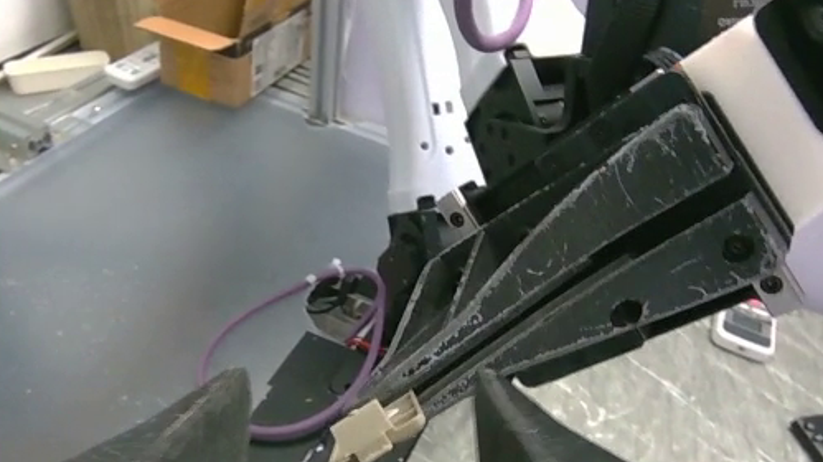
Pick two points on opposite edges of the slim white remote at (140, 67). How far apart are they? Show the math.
Real size ≈ 6.7 cm
Edges: (111, 82), (159, 58)
Size in pixels = √((159 - 111)² + (82 - 58)²) = 54 px
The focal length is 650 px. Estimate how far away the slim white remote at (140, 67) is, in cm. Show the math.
Distance from the camera = focal length × real size / size in pixels = 650 × 6.7 / 54 = 80.6 cm
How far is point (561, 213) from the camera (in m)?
0.179
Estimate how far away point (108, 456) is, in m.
0.095
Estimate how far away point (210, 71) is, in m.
0.771
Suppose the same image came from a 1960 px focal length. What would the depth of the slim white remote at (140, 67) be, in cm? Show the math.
Distance from the camera = focal length × real size / size in pixels = 1960 × 6.7 / 54 = 243.2 cm
